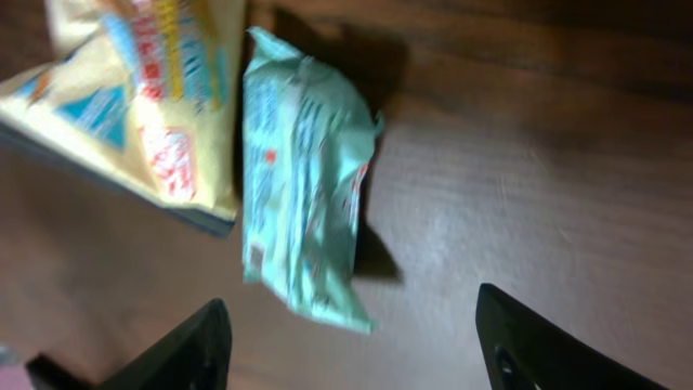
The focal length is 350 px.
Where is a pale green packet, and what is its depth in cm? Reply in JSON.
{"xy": [311, 131], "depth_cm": 12.7}
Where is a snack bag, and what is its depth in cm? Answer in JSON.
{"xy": [106, 114], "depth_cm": 16.4}
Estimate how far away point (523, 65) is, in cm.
11.4
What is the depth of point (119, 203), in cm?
25.6
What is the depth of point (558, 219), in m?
0.125
